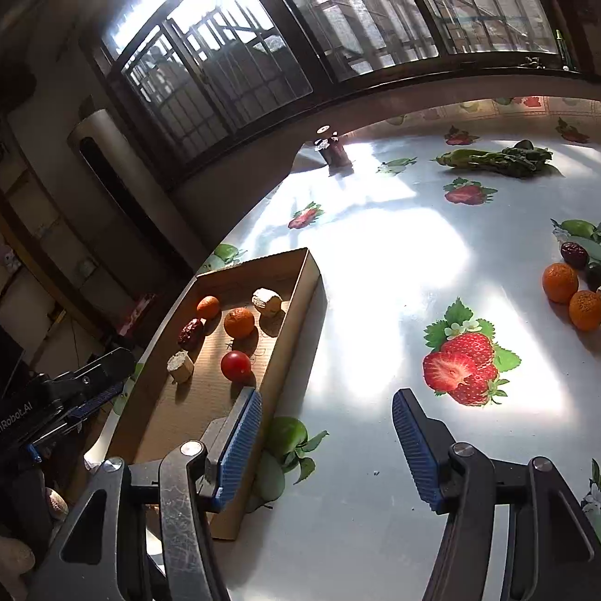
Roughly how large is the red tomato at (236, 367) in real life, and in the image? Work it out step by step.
Physical size ~ 3.0 cm
Edges: (236, 350), (236, 382)
Size in pixels = 382 - 350 = 32 px
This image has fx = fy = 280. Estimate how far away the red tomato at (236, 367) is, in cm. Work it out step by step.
Depth = focal length * physical size / size in pixels = 280 * 3.0 / 32 = 26.2 cm
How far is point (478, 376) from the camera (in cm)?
17.6
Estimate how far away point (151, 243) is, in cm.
164.4
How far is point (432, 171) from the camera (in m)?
0.395
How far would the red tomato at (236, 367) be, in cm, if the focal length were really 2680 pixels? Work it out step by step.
Depth = focal length * physical size / size in pixels = 2680 * 3.0 / 32 = 251.2 cm
